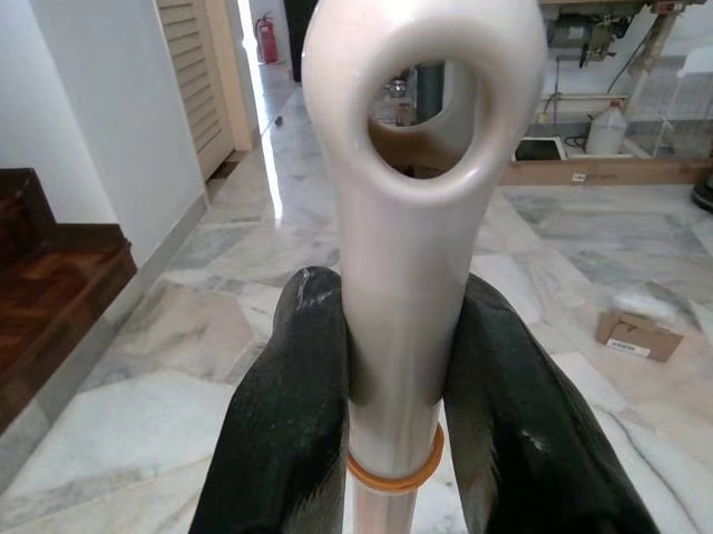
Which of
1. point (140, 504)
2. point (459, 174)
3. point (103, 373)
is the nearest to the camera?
point (459, 174)

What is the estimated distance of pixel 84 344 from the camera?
3.517 ft

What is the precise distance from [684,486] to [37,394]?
126.4cm

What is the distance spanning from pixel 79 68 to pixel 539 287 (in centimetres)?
130.6

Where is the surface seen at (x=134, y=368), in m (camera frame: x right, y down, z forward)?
(-0.550, 0.249, 1.097)

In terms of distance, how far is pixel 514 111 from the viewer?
0.059 m

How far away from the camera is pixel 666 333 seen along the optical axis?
103.9cm

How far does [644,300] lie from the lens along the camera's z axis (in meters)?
1.214

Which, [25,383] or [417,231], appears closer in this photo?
[417,231]

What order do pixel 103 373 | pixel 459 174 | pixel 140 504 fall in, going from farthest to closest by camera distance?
1. pixel 103 373
2. pixel 140 504
3. pixel 459 174

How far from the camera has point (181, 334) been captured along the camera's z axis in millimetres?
1194

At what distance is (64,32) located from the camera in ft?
3.323

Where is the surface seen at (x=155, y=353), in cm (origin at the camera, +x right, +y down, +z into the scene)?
(-51.7, 21.9, 113.8)

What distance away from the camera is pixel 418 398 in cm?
8.7

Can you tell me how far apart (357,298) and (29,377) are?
1098 millimetres

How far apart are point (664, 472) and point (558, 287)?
1.823ft

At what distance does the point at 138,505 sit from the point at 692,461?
1.030 metres

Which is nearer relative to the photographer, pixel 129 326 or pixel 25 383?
pixel 25 383

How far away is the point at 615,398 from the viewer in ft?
3.159

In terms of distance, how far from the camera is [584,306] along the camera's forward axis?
121.7cm

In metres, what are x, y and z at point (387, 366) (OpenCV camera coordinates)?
(0.005, 0.018, 0.080)

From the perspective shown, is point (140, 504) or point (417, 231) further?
point (140, 504)
